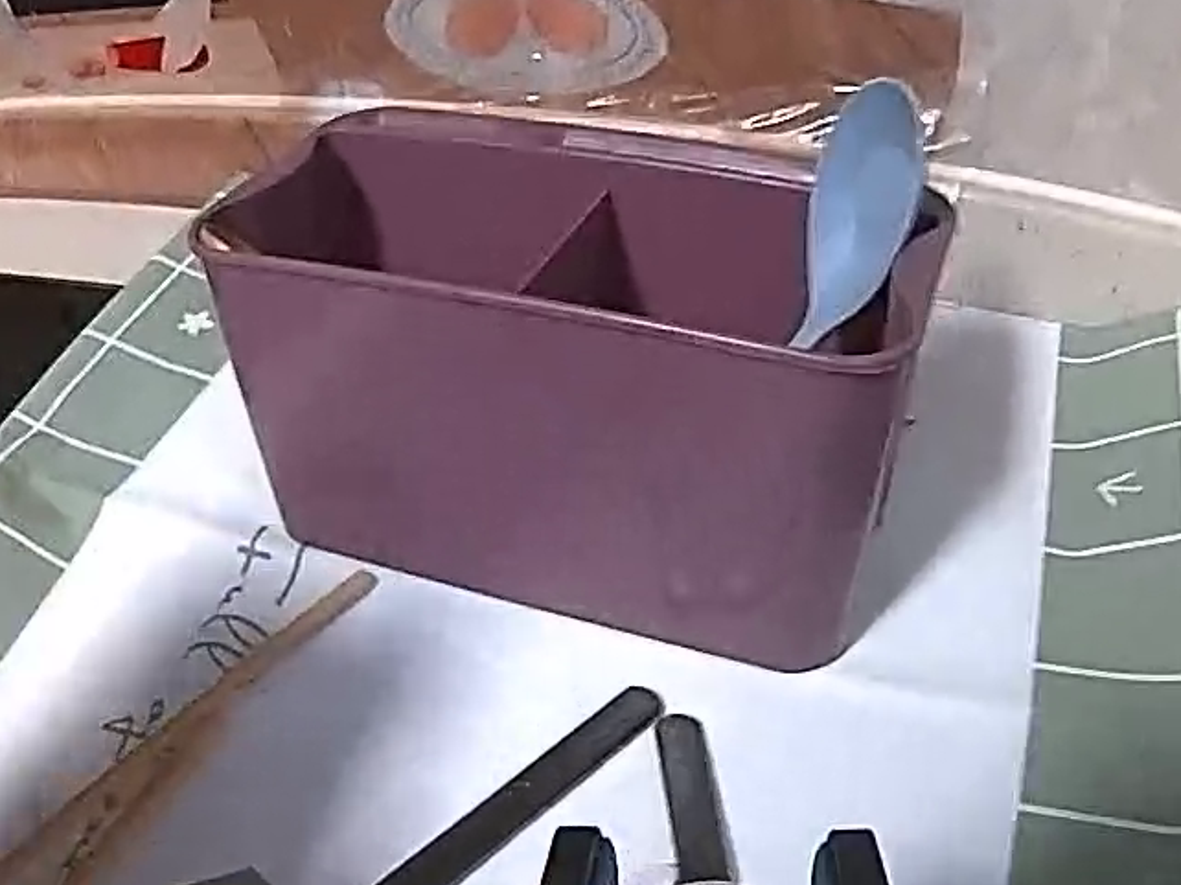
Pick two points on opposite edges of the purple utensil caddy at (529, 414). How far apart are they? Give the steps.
True size ≈ 13.4 cm
Edge pixels: (487, 594), (597, 130)
Size in pixels = √((597 − 487)² + (594 − 130)²) = 477 px
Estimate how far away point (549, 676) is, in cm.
30.5
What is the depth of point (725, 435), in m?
0.25
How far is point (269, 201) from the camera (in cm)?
28.9
